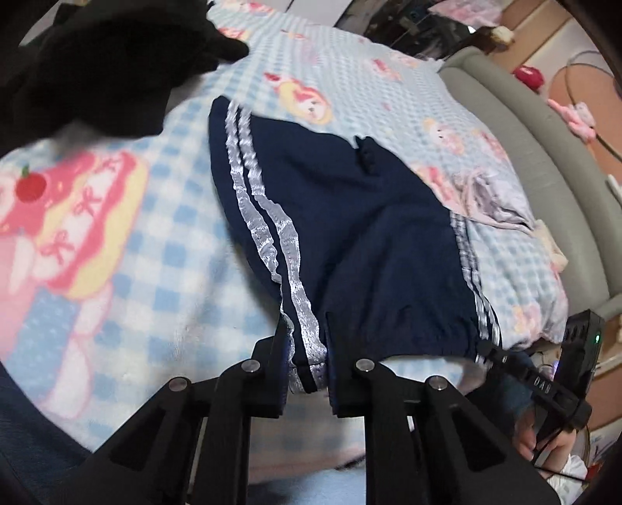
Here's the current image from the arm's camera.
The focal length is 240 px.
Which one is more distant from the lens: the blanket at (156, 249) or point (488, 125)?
point (488, 125)
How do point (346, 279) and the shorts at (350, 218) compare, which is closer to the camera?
Point (346, 279) is closer to the camera.
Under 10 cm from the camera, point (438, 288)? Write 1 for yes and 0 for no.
0
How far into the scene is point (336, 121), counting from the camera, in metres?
Roughly 0.342 m.
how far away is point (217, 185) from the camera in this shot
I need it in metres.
0.175 m from the camera.
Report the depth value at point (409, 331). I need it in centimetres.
The depth is 19.2 cm.
